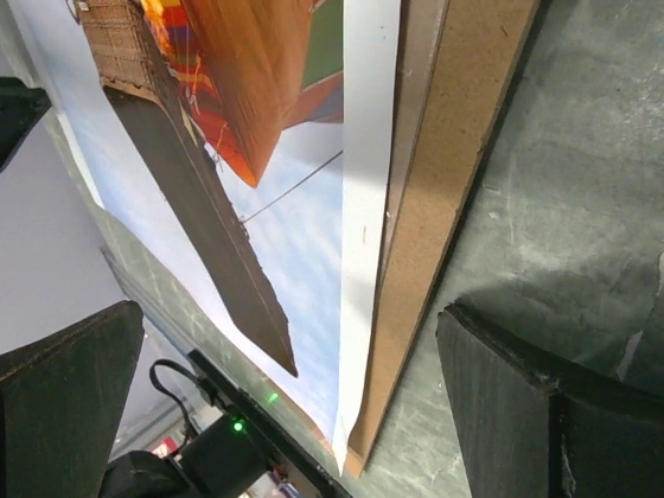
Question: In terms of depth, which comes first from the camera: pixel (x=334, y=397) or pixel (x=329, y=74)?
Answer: pixel (x=329, y=74)

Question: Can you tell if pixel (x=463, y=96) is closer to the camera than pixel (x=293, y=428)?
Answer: yes

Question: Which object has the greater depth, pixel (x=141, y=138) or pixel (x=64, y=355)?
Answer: pixel (x=141, y=138)

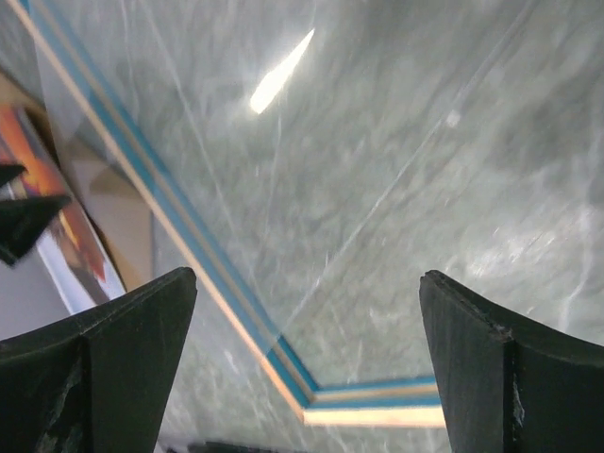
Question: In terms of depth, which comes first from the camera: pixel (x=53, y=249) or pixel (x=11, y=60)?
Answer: pixel (x=11, y=60)

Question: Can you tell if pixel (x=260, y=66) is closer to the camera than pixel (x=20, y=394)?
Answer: no

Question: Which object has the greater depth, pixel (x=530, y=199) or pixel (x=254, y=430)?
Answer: pixel (x=254, y=430)

